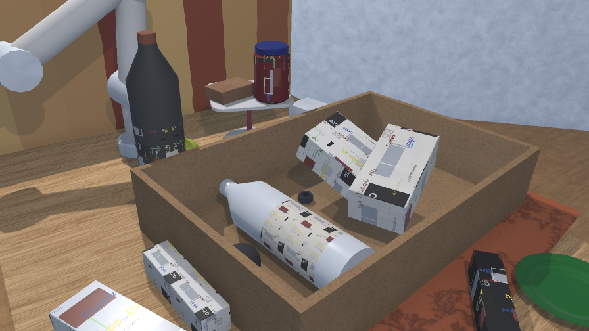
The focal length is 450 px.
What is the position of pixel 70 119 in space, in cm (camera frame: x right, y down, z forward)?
(-53.0, -10.8, 107.3)

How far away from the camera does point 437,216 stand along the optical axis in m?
0.630

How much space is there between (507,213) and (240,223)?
1.607ft

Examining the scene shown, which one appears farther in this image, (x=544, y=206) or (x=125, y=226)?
(x=544, y=206)

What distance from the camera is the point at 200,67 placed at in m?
1.215

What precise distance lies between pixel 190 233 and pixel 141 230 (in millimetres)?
199

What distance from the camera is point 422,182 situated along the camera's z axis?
2.341ft

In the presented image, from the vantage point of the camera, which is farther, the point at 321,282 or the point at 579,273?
the point at 579,273

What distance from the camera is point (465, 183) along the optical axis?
94.2 centimetres

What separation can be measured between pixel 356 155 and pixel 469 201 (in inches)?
8.05

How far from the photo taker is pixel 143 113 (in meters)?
0.767

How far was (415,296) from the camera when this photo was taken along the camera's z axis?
0.660 m

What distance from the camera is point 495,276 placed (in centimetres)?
63.7

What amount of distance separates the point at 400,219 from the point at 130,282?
409 mm

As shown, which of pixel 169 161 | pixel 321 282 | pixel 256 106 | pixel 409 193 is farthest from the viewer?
pixel 256 106

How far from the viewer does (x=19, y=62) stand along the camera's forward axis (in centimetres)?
80.6

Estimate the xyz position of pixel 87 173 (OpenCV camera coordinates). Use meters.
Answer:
(-0.436, 0.016, 0.956)
